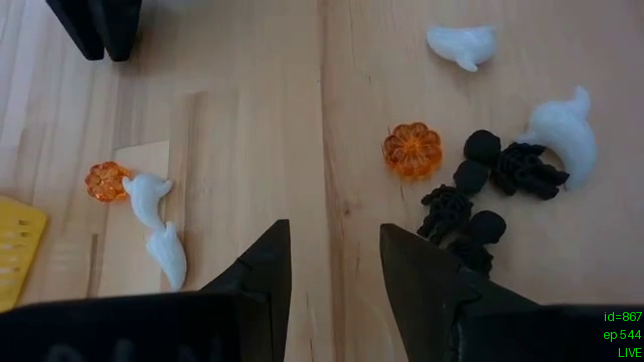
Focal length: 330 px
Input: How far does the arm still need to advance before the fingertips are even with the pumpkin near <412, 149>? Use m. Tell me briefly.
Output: 0.031 m.
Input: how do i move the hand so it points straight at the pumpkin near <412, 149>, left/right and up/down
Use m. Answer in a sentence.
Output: Shift 0.025 m to the right and 0.024 m up.
